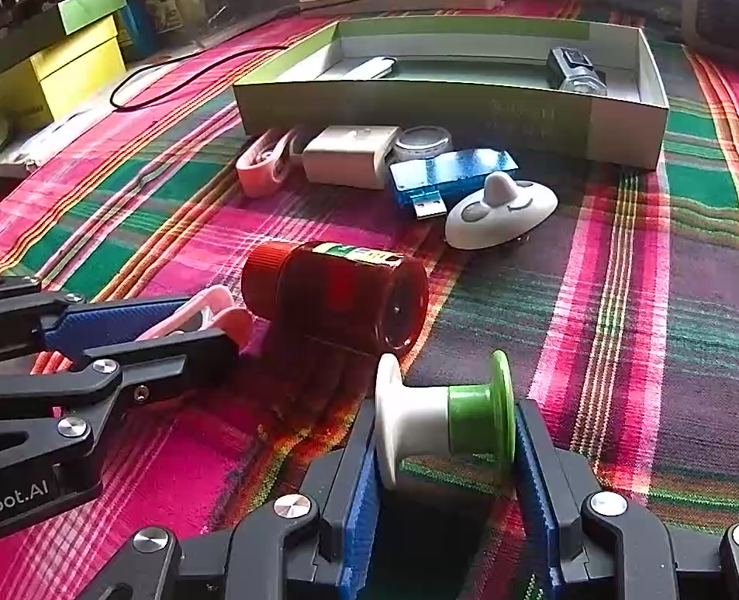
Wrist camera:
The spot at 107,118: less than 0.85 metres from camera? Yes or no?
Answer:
Yes
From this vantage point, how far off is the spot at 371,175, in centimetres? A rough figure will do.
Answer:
Approx. 21 centimetres
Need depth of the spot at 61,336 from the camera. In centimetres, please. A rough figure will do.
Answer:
Approx. 13 centimetres
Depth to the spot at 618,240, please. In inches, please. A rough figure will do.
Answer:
Approx. 7 inches
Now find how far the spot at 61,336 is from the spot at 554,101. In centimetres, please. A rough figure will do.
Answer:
Approx. 22 centimetres
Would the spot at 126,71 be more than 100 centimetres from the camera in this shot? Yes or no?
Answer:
No
